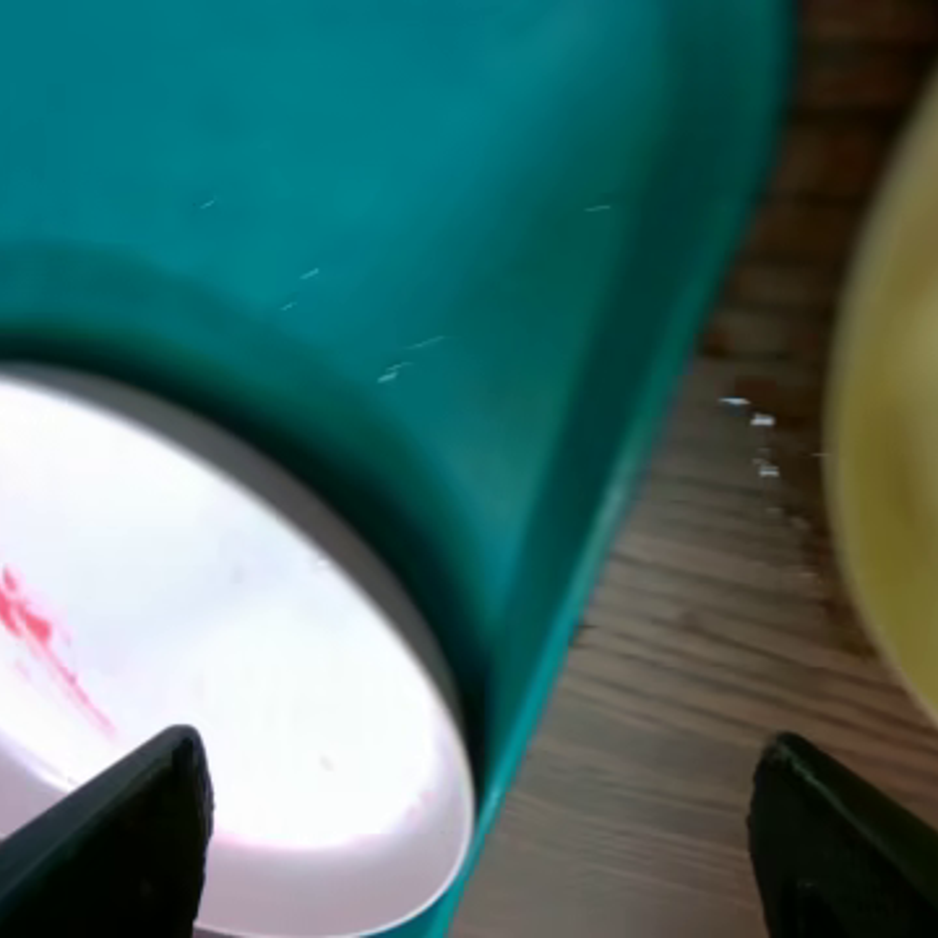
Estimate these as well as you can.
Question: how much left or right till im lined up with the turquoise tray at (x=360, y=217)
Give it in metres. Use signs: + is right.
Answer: -0.020

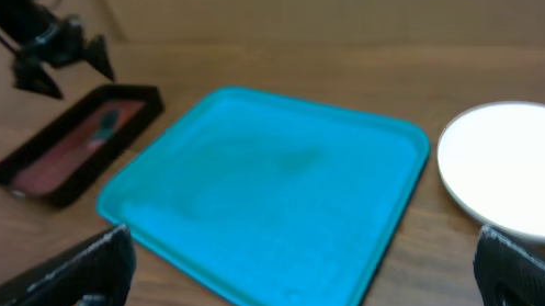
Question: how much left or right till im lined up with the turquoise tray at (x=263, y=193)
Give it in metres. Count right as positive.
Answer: -0.053

